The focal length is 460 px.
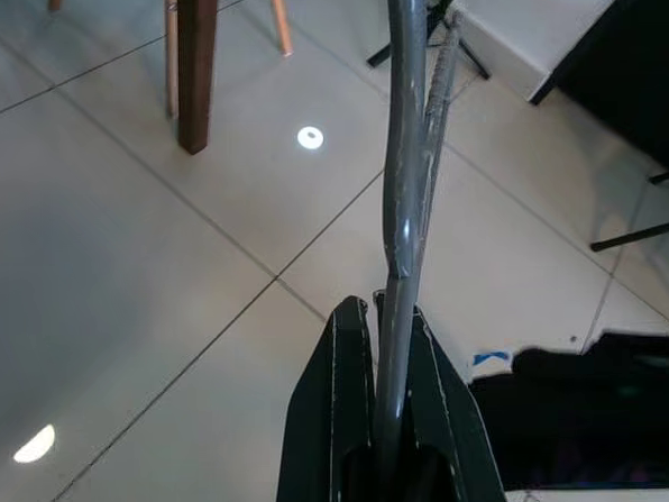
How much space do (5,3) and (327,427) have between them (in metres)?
1.350

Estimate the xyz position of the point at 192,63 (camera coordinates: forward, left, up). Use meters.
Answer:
(0.809, 0.251, 0.331)

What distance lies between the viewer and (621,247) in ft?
3.678

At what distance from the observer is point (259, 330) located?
2.671 feet

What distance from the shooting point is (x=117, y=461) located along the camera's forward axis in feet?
2.233

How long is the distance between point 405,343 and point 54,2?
52.14 inches

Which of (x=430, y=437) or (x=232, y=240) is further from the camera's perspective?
(x=232, y=240)

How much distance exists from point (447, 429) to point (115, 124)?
103.8 cm

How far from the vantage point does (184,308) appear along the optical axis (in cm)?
80.6

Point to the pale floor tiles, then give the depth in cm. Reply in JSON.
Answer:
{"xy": [152, 270], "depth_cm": 82.4}

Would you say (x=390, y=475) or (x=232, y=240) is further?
(x=232, y=240)

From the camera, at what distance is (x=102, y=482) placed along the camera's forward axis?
663 millimetres

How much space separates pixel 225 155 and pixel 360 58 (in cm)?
54.1

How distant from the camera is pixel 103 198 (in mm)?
862

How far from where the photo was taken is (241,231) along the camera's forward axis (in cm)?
89.5

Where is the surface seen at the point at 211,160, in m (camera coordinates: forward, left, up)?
(0.961, 0.257, 0.190)

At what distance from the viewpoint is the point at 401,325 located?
0.071 metres

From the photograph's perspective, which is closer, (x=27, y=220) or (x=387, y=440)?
(x=387, y=440)
